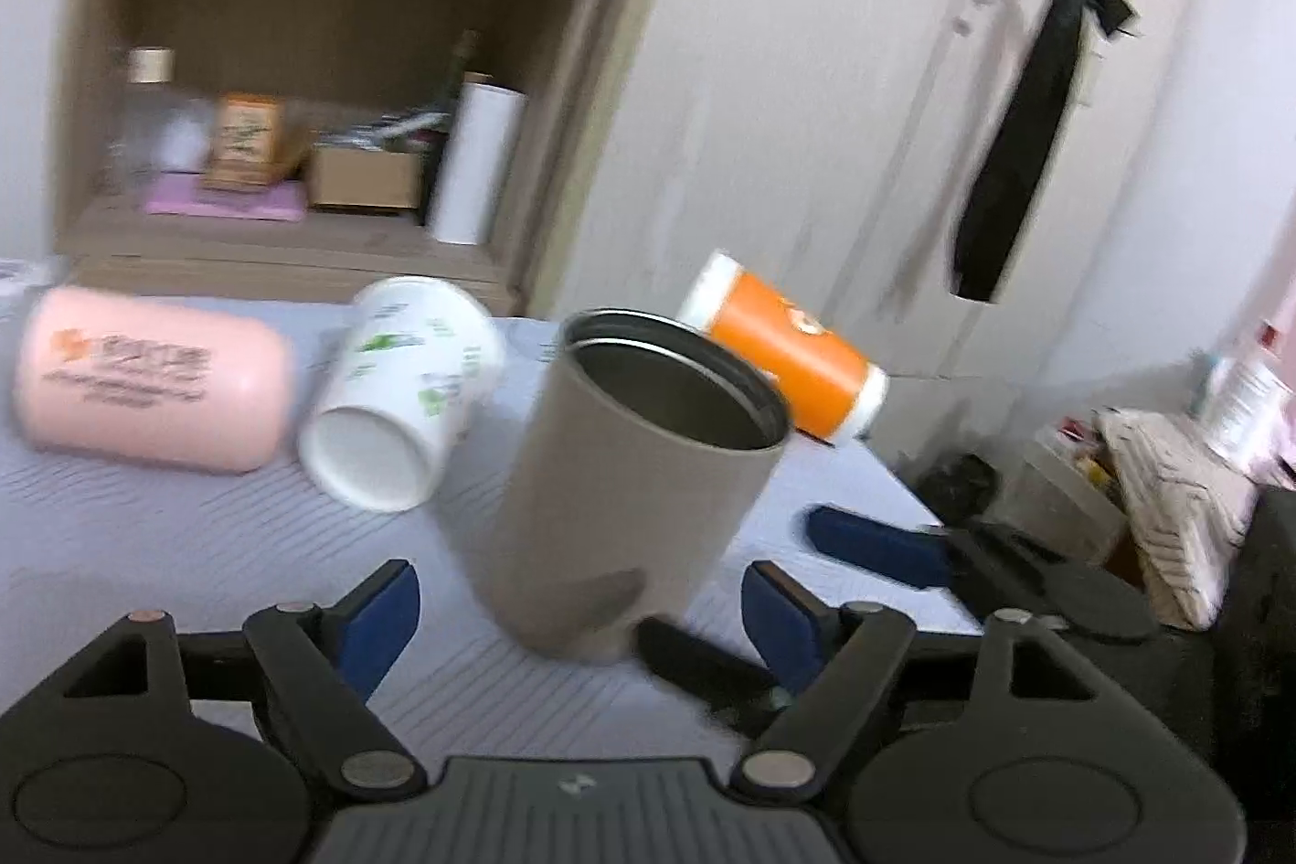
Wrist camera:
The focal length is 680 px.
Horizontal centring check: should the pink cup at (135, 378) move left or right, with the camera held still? Right
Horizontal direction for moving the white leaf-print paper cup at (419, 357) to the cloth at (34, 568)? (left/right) Left
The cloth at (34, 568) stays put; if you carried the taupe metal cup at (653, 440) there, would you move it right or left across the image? Left
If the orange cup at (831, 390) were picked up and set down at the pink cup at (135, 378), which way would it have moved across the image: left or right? Left
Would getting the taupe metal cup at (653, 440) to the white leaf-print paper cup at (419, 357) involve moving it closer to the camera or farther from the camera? Farther
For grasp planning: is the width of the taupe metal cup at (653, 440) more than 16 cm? No
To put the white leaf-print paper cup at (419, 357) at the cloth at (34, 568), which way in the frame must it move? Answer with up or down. Down
